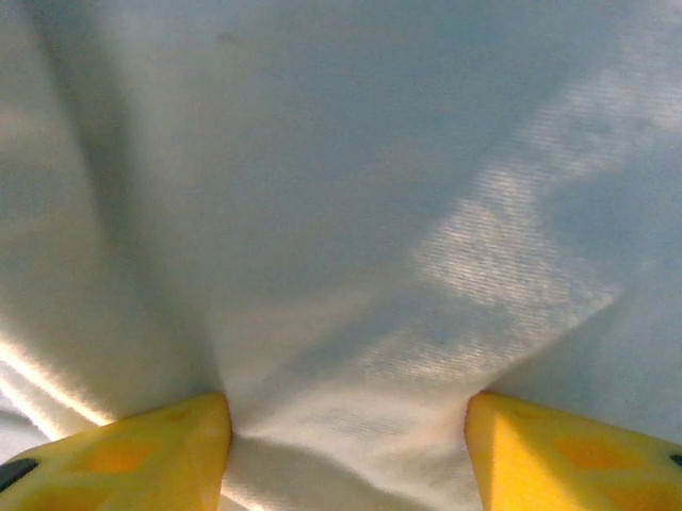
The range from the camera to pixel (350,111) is 66 mm.
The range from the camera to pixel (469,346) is 83 mm.
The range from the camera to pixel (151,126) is 70 mm.
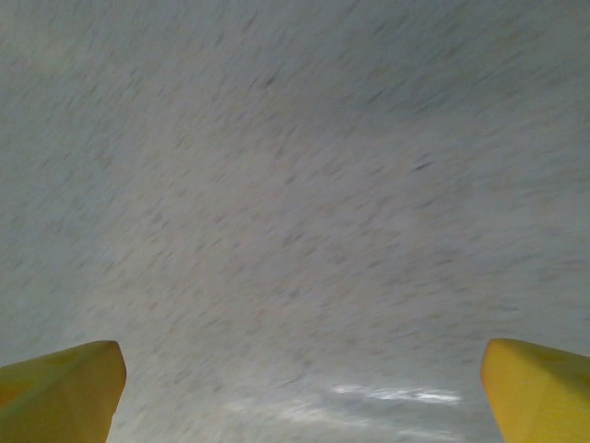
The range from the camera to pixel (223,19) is 225 mm.
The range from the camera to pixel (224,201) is 229 mm.
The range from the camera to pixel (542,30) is 165 mm.
